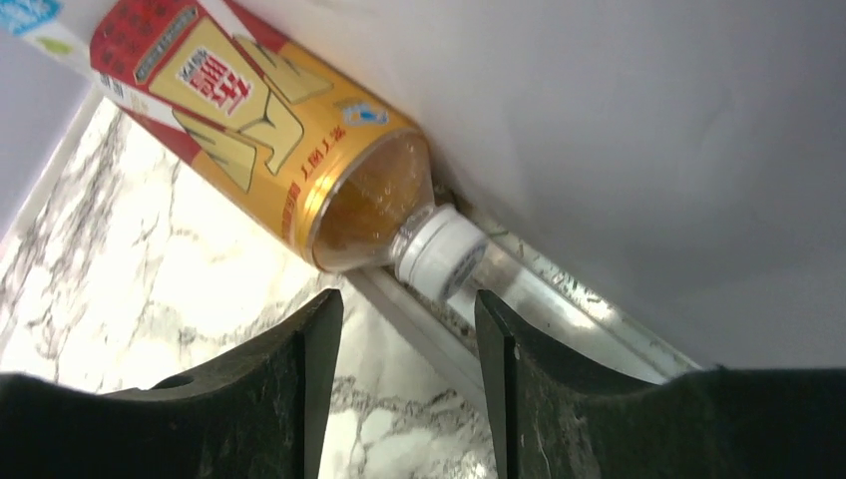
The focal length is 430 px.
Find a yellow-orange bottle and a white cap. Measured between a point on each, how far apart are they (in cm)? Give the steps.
Yellow-orange bottle: pixel (297, 144), depth ≈ 13.6 cm
White cap: pixel (439, 261), depth ≈ 14.1 cm
Offset across the image ≈ 5.8 cm
Depth offset = 14.1 − 13.6 = 0.5 cm
Distance = √(offset across the image² + depth offset²) = √(5.8² + 0.5²) = 5.8 cm
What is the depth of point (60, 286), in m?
0.275
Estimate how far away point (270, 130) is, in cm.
14.1
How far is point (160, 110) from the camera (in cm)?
15.6
